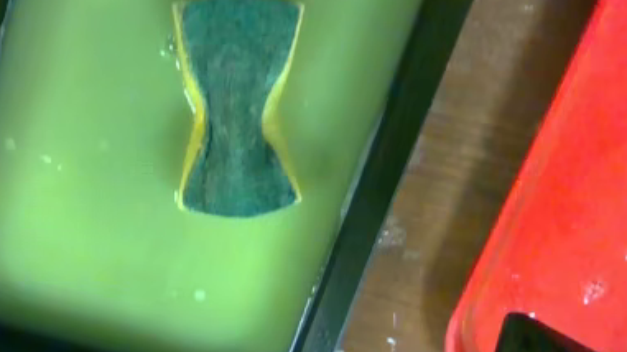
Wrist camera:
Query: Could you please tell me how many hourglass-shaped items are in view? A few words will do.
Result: Just one
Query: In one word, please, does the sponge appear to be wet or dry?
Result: Wet
Query: depth of the green tray at pixel column 88, row 189
Result: about 23.5 centimeters
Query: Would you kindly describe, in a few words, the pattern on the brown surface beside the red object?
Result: Wood grain
Query: Guess how far the surface at column 13, row 60 is from the lens.
Result: about 21.7 centimeters
Query: Relative to the surface at column 219, row 102, how far back does the surface at column 622, row 196 sit?
Result: about 7.0 centimeters
Query: Ranking the surface at column 310, row 186 and the sponge at pixel column 236, row 104 by distance from the camera, which comes out farther?
Result: the surface at column 310, row 186
